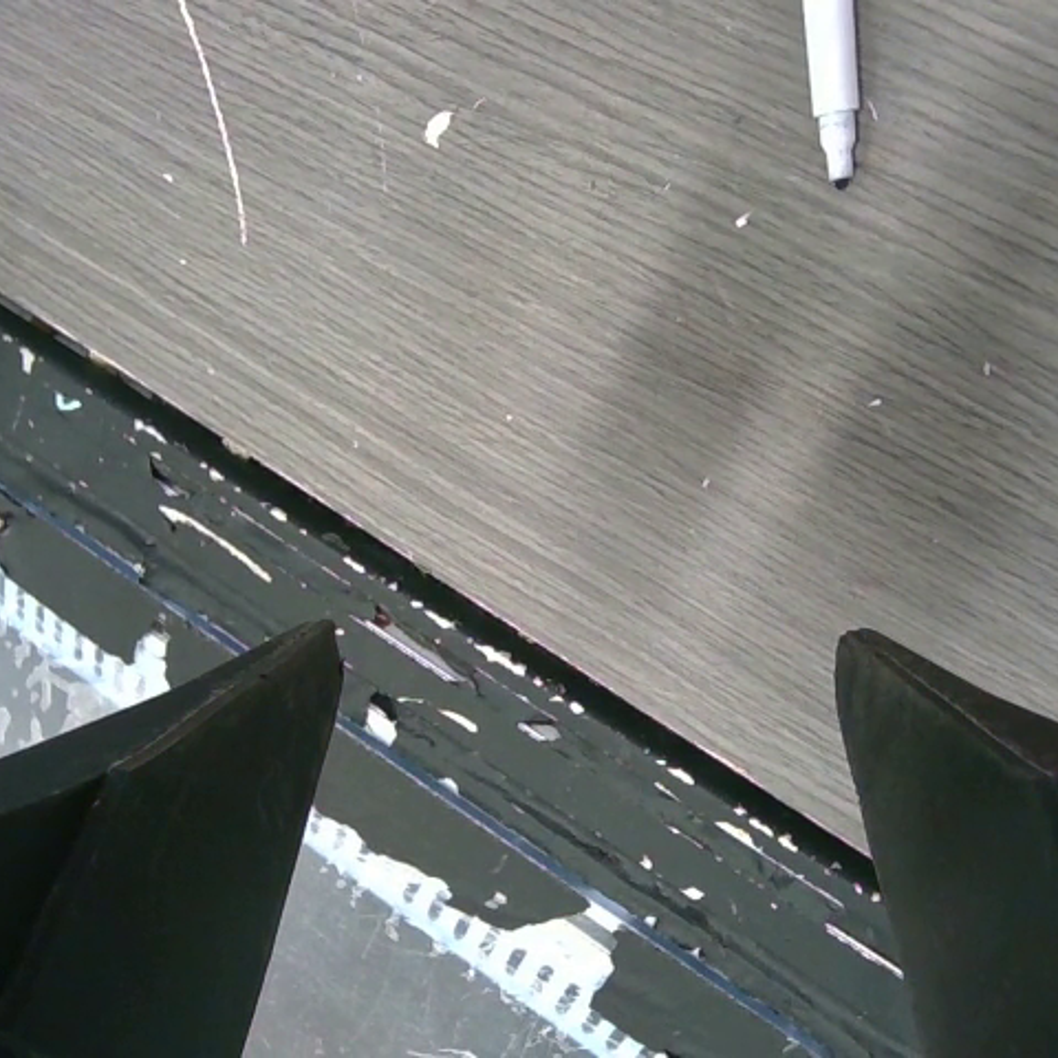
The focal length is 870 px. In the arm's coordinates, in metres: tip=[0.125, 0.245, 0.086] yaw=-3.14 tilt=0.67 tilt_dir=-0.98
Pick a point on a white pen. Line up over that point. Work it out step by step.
White pen: pixel (825, 54)
Spot straight below the gripper: (714, 517)
Error right in the picture: about 0.021 m
Error up in the picture: about 0.100 m
Picture right, in the arm's axes = (cos(yaw), sin(yaw)) = (cos(-3.14), sin(-3.14)) = (-1.000, -0.002)
Picture up, in the arm's axes = (-sin(yaw), cos(yaw)) = (0.002, -1.000)
Move = error right * picture right + error up * picture up = 0.021 * (-1.000, -0.002) + 0.100 * (0.002, -1.000) = (-0.021, -0.100) m
New position = tip + move = (0.125, 0.245) + (-0.021, -0.100) = (0.104, 0.145) m
Distance to move = sqrt((-0.021)^2 + (-0.100)^2) = 0.102 m
Lined up before moving (within 0.02 m)? 0.102 >= 0.02, so no
